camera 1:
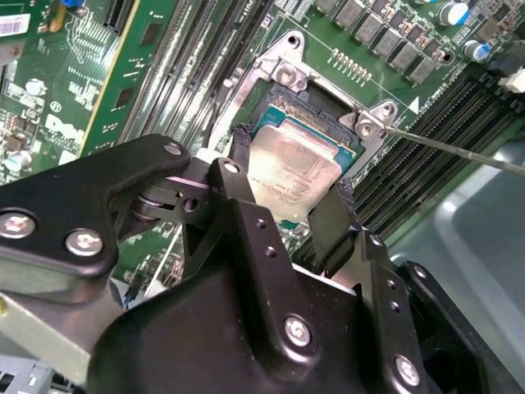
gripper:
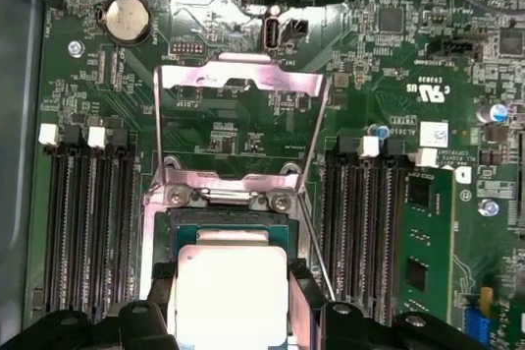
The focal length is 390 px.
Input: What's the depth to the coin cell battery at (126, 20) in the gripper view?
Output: It's about 17.5 cm away.
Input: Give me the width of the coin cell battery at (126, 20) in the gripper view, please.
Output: Approximately 2.1 cm.
